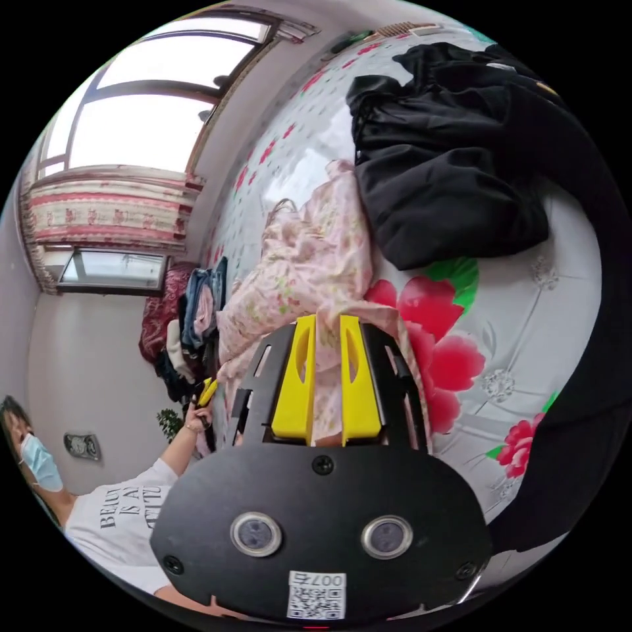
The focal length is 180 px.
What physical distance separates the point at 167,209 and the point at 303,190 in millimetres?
1487

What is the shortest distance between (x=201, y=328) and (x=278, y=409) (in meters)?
0.72

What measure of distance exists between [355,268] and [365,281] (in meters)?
0.02

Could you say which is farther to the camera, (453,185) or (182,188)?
(182,188)

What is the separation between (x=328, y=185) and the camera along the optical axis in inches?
10.72

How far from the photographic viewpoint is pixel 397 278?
0.20m

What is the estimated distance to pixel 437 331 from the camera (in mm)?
161

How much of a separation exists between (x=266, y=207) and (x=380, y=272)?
486 millimetres

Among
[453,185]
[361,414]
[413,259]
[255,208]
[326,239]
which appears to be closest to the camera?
[361,414]

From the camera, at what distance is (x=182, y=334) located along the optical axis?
65.3 centimetres

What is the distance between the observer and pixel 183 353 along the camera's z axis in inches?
33.23

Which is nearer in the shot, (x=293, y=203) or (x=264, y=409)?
(x=264, y=409)

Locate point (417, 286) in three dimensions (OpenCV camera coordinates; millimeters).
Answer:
(107, -40, 180)

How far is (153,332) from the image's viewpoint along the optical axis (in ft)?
4.40

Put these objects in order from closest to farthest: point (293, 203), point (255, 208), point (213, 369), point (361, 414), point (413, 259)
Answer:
point (361, 414) → point (413, 259) → point (293, 203) → point (255, 208) → point (213, 369)

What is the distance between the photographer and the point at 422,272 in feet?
0.57

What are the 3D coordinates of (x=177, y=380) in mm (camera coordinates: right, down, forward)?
(-877, 357, 926)

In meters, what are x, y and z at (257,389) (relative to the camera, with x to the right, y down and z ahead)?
(-0.026, 0.028, 0.074)

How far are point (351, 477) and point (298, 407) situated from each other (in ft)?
0.11

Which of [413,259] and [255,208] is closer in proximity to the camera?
[413,259]

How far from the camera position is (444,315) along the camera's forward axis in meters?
0.16

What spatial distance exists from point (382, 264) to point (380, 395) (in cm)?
18.5

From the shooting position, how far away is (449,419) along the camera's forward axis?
0.464 feet
